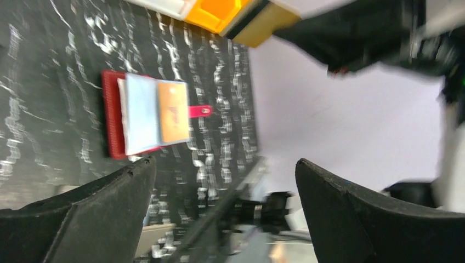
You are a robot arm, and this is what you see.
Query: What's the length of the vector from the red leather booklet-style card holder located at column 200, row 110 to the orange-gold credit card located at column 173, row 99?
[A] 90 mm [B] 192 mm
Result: [A]
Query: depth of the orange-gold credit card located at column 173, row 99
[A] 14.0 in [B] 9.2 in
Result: [A]
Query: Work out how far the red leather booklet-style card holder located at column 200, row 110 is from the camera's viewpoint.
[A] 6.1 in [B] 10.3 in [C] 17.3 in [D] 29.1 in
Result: [C]
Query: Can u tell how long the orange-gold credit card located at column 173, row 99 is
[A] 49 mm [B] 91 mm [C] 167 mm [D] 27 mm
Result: [B]
